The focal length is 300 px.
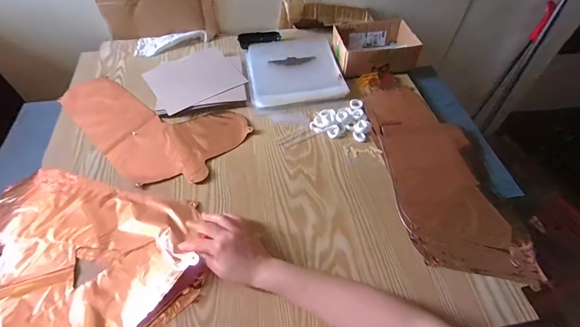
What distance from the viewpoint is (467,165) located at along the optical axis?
61.9cm

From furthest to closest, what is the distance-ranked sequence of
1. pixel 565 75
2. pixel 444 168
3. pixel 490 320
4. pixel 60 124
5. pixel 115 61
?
1. pixel 565 75
2. pixel 115 61
3. pixel 60 124
4. pixel 444 168
5. pixel 490 320

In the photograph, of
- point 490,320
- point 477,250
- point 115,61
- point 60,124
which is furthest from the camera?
point 115,61

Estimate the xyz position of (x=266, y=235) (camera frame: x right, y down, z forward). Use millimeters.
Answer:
(-38, 119, 499)

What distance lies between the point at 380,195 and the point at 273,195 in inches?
7.69

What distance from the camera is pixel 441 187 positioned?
1.885 feet

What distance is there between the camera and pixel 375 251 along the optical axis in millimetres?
487

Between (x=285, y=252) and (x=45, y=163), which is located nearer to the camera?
(x=285, y=252)

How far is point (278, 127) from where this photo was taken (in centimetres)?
65.1

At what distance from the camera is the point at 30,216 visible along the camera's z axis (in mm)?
520

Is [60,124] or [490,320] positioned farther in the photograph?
[60,124]

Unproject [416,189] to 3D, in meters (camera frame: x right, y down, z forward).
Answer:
(0.241, 0.050, 0.575)

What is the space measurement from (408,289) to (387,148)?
0.28 metres

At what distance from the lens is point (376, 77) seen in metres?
0.72

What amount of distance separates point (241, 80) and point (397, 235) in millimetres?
477

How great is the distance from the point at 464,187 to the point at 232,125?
18.75 inches

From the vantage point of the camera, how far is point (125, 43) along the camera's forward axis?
820 millimetres

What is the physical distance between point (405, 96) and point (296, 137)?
0.28 meters

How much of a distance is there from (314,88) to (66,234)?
55.3 centimetres

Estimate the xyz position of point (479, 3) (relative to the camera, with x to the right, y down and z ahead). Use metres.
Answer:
(0.651, -0.549, 1.041)

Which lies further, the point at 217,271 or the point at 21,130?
the point at 21,130

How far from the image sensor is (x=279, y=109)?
67.9 centimetres

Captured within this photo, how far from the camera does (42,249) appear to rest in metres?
0.48
